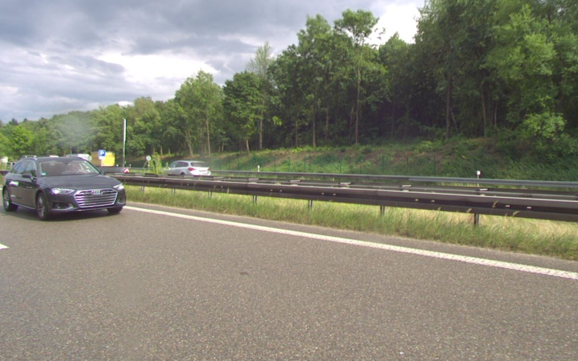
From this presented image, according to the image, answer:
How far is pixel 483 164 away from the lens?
3312 centimetres

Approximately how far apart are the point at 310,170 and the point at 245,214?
34.6m

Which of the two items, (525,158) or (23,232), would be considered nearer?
(23,232)

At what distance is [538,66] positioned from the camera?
27.3 metres

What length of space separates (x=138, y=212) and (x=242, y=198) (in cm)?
313

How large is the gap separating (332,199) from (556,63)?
25172 millimetres

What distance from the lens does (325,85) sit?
6128 centimetres

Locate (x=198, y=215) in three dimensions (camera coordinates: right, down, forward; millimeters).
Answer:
(-2253, 846, 12039)

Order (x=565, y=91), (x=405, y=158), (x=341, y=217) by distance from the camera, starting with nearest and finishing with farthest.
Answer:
(x=341, y=217), (x=565, y=91), (x=405, y=158)

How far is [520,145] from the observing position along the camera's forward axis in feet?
99.2

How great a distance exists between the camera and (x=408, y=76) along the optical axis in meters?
63.4

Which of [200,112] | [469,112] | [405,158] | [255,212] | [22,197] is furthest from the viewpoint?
[200,112]

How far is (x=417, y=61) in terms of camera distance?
2118 inches

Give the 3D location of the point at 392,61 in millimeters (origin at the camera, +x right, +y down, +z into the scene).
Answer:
(13225, -14717, 57461)

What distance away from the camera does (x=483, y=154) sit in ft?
113

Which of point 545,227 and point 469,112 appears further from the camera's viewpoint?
point 469,112

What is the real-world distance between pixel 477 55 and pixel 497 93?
16.2ft

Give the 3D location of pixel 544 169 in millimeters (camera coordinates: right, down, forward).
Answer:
(16787, -658, 29224)

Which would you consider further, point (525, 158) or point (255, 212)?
point (525, 158)

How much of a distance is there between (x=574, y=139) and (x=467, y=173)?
7344 millimetres

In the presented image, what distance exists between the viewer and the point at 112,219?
11.5 metres

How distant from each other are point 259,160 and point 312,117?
1381 centimetres

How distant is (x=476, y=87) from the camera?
1739 inches
